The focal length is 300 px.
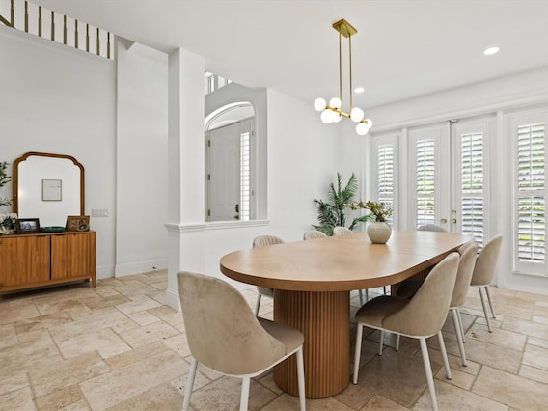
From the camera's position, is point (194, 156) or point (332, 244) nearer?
point (332, 244)

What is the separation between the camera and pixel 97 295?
3826 mm

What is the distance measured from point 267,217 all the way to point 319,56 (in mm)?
2229

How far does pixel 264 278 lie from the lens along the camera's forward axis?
1.42 m

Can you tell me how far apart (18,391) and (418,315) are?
7.94 feet

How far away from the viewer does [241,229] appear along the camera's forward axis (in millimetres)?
4114

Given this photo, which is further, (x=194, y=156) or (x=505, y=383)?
(x=194, y=156)

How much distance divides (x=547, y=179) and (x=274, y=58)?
365 centimetres

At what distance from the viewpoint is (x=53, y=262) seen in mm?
3868

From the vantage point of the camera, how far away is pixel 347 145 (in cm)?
545

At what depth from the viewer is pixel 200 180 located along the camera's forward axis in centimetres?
348

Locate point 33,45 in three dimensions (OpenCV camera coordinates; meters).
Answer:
(-3.15, -2.09, 4.09)

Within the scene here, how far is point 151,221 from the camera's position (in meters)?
5.11

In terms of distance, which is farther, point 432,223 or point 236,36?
point 432,223

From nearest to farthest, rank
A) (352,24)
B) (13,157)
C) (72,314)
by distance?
1. (352,24)
2. (72,314)
3. (13,157)

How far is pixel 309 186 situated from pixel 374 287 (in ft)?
12.2

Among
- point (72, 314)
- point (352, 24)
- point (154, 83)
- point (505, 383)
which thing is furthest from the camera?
point (154, 83)

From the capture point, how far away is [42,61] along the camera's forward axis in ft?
13.6

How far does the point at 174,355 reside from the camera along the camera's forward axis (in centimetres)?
232

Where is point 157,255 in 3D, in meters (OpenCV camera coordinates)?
(-1.95, 0.84, 5.16)

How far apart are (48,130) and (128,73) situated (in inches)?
57.0

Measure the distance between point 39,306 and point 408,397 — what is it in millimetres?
3809

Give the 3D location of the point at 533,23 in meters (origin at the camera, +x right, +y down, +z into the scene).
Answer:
(2.39, -1.68, 2.66)
